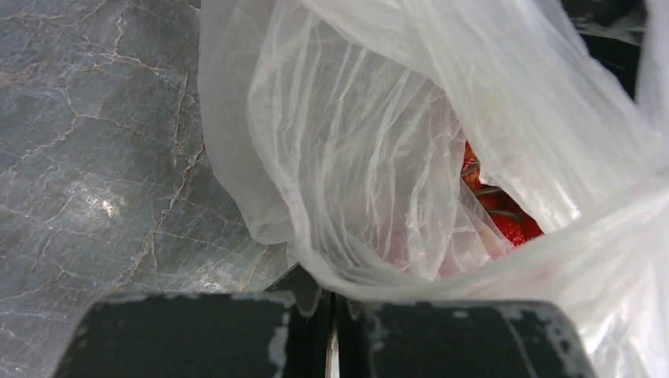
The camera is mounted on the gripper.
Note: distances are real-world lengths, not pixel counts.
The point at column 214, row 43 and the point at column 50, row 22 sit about 5.1 centimetres from each other.
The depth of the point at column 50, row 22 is 11.2 centimetres.
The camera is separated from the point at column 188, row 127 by 13.8 centimetres.
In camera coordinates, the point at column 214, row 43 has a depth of 13.5 centimetres.
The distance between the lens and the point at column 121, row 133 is 12.7 centimetres.
